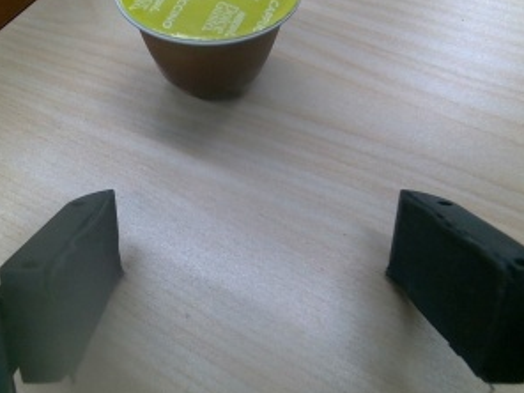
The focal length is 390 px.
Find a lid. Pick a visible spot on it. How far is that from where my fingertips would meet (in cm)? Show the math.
Where the fingertips would meet: at (252, 213), depth ≈ 11.2 cm
Lid: at (199, 9), depth ≈ 10.1 cm
Ahead = object depth - fingertip depth = 10.1 - 11.2 = -1.1 cm
Right of the fingertips ≈ -1.5 cm
Down from the fingertips ≈ -5.4 cm
Distance = √(ahead² + right² + down²) = √((-1.1)² + (-1.5)² + (-5.4)²) = 5.7 cm
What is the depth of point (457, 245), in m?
0.070
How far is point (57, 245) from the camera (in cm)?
6.7
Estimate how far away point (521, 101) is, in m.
0.133
